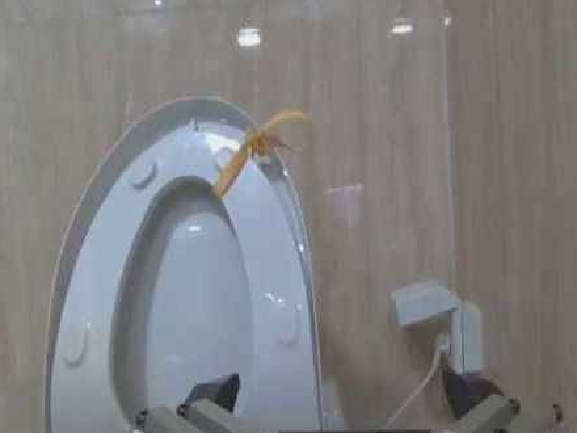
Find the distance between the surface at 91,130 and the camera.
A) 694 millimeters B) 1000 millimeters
B
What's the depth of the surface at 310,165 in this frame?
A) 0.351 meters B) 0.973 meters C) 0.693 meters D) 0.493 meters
B
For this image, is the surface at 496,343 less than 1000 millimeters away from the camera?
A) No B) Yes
B
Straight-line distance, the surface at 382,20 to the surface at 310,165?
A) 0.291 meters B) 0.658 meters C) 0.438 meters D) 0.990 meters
A
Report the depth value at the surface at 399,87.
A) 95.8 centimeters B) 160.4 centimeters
A
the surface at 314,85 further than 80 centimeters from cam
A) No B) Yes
B
